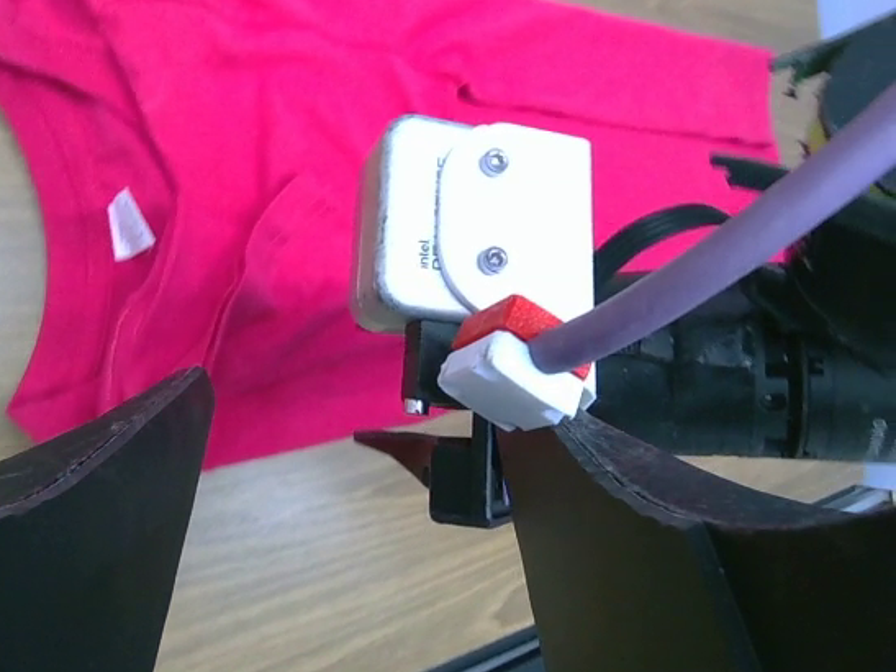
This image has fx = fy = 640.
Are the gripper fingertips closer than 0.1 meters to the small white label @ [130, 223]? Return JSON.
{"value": false}

